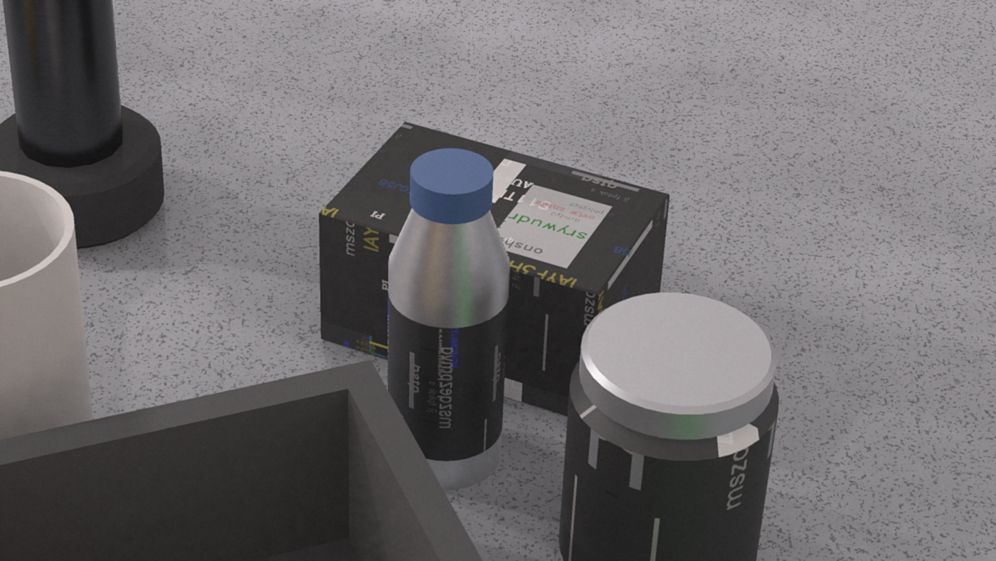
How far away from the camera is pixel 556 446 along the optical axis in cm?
85.3

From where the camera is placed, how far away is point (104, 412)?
860mm

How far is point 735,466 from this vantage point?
73.7 cm

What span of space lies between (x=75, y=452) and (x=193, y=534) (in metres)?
0.06

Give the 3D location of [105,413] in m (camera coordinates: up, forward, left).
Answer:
(-0.054, 0.859, 0.158)

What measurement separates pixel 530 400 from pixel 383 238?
89 mm

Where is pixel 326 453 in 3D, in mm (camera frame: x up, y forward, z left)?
(-62, 774, 62)

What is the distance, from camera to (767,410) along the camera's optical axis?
2.449 ft

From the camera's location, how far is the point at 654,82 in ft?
3.56

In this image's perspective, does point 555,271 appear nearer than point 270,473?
No

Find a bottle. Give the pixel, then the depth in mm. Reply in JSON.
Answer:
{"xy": [450, 317], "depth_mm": 780}

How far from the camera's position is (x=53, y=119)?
92.5cm

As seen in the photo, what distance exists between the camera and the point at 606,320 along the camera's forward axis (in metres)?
0.76

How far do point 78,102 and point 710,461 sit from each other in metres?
0.35

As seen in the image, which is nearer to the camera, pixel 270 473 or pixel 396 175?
pixel 270 473

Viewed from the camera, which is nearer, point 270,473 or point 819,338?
point 270,473

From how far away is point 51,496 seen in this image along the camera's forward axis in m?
0.74

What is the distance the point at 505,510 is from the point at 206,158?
0.28 m
